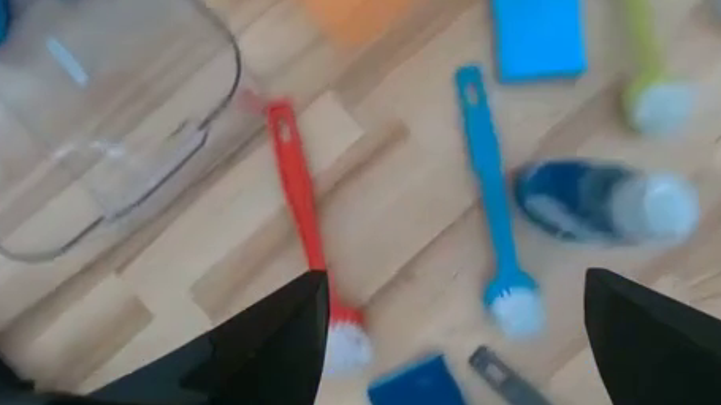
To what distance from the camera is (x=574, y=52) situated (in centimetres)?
35.4

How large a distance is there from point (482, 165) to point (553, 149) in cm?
5.9

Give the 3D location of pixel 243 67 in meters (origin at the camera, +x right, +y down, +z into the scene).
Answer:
(-0.084, -0.099, 0.385)

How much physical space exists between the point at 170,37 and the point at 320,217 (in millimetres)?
170

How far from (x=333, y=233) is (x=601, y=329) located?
0.977 ft

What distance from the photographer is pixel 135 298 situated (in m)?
0.39

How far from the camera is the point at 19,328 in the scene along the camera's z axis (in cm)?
39.8

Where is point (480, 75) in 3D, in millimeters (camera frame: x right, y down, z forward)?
(89, -94, 372)

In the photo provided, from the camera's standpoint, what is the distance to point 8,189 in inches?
15.63

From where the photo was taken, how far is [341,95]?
1.250ft

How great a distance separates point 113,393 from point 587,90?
37.9 centimetres

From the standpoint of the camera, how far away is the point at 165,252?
0.39 m

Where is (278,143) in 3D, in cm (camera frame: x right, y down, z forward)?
(-5.8, -4.3, 37.6)

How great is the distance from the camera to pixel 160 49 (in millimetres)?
388

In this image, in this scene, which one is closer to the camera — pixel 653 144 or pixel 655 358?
pixel 655 358

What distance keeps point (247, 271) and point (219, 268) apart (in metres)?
0.02

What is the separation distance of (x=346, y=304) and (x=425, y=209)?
92mm

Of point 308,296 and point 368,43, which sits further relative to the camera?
point 368,43

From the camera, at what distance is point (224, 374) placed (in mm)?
65

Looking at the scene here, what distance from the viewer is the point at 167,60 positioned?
38.8cm
